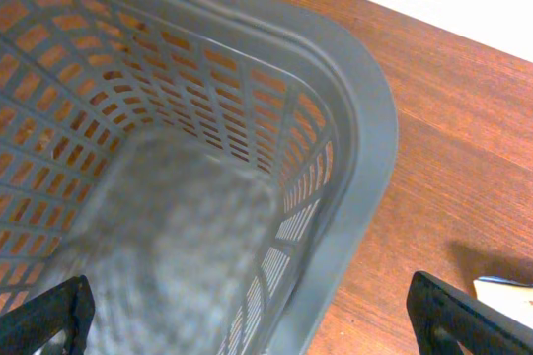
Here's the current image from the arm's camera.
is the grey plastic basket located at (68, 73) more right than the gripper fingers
nope

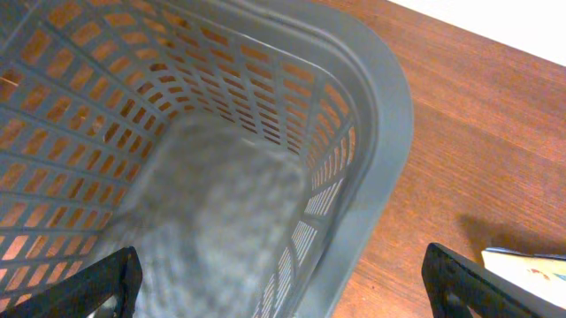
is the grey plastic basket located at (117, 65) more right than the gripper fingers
nope

